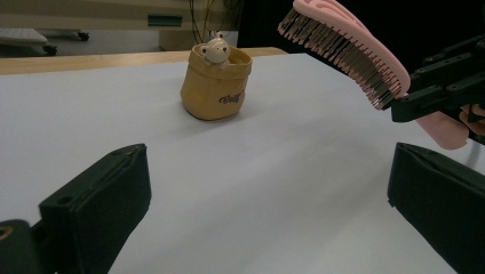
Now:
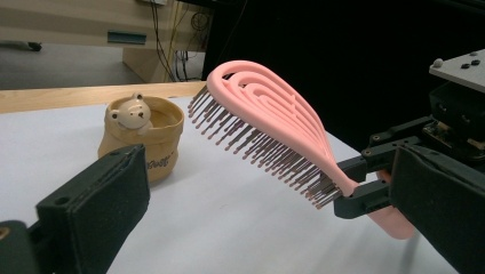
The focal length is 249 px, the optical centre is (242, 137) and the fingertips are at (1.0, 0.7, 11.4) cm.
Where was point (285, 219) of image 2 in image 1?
[341, 146]
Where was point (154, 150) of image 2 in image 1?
[230, 86]
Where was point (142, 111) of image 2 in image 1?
[225, 46]
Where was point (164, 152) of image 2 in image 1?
[237, 89]
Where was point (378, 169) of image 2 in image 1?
[429, 85]
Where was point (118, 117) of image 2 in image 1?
[207, 51]
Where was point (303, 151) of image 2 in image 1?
[375, 47]
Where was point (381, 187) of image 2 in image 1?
[436, 89]
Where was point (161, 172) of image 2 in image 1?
[233, 109]
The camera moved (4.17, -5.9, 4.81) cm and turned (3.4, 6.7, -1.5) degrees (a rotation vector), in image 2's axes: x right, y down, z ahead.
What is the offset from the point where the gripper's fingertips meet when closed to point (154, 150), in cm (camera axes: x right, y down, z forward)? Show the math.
Match in image 1: (230, 86)
Lens distortion: small
Without the rotation = (230, 86) rotated by (-3.4, -6.7, 1.5) degrees = (202, 100)
Parallax in y = 100 - 150 = -50 px
Pixels from centre = 100 - 137 = -37 px
Depth = (focal length * move down - pixels from centre * move ahead) / parallax = (249 * (-5.9) - (-37) * 4.81) / (-50) = (-1469.1 - (-177.97)) / (-50) = -1291.13 / (-50) = 25.8 cm
Right of the camera = (x - centre x) * depth / focal length = (154 - 242) * 25.8 / 249 = -9.1 cm
Down from the camera = (y - centre y) * depth / focal length = (150 - 137) * 25.8 / 249 = 1.3 cm
From the fingertips = (right, down, depth) - fingertips = (-9.1, 1.3, 25.8) - (1.0, 0.7, 11.4) = (-10.1, 0.6, 14.4) cm
Between the fingers? no
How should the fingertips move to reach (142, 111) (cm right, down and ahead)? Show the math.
Match in image 1: (225, 46)
Lens distortion: small
Without the rotation = (225, 46) rotated by (-3.4, -6.7, 1.5) degrees = (198, 60)
Parallax in x = 198 - 142 = 56 px
Pixels from centre = 198 - 242 = -44 px
Depth = (focal length * move right - pixels from centre * move ahead) / parallax = (249 * 4.17 - (-44) * 4.81) / 56 = (1038.33 - (-211.64)) / 56 = 1249.97 / 56 = 22.3 cm
Right of the camera = (x - centre x) * depth / focal length = (142 - 242) * 22.3 / 249 = -9.0 cm
Down from the camera = (y - centre y) * depth / focal length = (111 - 137) * 22.3 / 249 = -2.3 cm
From the fingertips = (right, down, depth) - fingertips = (-9.0, -2.3, 22.3) - (1.0, 0.7, 11.4) = (-10.0, -3.0, 10.9) cm
Between the fingers? no
